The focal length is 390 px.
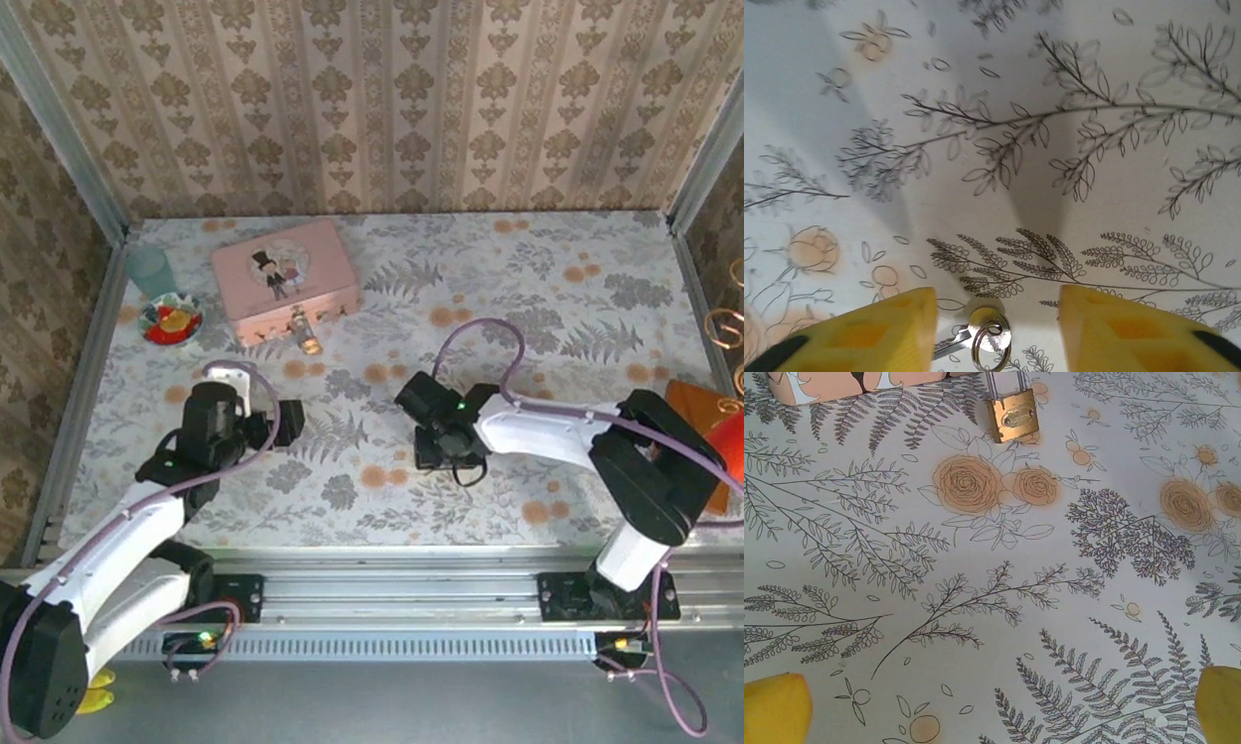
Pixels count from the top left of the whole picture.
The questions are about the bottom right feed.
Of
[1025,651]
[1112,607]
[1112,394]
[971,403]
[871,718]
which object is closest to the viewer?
[871,718]

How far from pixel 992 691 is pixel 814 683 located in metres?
0.078

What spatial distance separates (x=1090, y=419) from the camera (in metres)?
0.267

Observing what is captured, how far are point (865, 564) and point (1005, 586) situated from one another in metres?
0.071

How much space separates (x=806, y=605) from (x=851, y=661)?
0.108 feet

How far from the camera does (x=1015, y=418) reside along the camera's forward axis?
229 millimetres

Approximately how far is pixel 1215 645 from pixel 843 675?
19.8 centimetres

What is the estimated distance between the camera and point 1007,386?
0.856 ft

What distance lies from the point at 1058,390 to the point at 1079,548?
12.3 cm

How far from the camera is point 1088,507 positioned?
236 millimetres

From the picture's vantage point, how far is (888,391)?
0.773 feet

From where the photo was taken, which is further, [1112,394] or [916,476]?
[1112,394]

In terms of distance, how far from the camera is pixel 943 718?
6.75 inches

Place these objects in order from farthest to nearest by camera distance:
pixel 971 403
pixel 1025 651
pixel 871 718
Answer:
pixel 971 403 → pixel 1025 651 → pixel 871 718

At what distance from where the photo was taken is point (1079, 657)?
0.197 metres

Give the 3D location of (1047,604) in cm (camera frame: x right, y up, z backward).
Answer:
(2.8, -2.4, -20.4)

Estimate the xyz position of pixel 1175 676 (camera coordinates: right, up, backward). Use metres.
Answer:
(0.097, -0.063, -0.205)

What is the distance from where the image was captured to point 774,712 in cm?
8.3

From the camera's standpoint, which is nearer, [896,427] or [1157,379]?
[896,427]

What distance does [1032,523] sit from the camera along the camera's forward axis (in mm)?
222

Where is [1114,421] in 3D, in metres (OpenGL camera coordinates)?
(0.088, 0.098, -0.273)

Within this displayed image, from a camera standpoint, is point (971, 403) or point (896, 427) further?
point (971, 403)

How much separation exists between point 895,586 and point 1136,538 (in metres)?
0.146
